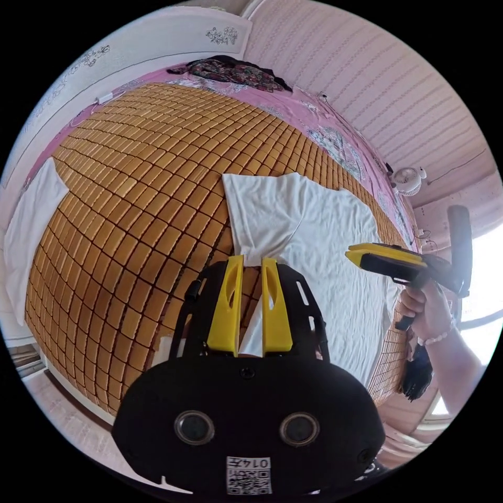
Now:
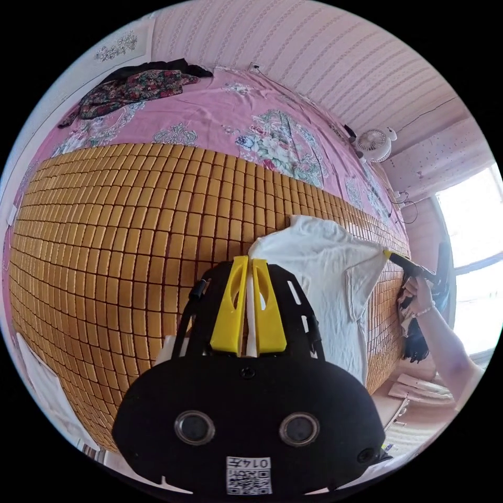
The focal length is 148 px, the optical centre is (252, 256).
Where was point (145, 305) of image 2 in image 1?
[231, 161]
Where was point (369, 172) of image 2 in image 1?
[399, 202]
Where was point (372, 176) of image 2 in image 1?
[401, 207]
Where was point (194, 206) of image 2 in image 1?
[279, 141]
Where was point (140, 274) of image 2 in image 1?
[236, 148]
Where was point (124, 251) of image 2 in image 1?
[229, 136]
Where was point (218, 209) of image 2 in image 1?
[293, 150]
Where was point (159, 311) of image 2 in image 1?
[240, 168]
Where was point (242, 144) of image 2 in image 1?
[310, 133]
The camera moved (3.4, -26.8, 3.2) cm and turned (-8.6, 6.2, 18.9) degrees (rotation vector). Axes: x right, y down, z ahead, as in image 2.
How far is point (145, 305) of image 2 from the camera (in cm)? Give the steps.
Match in image 1: (231, 161)
Lens distortion: too large to triangulate
Depth by eye ≈ 18.3 cm
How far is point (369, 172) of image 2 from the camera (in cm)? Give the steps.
Match in image 1: (399, 202)
Lens distortion: too large to triangulate
Depth by eye ≈ 69.6 cm
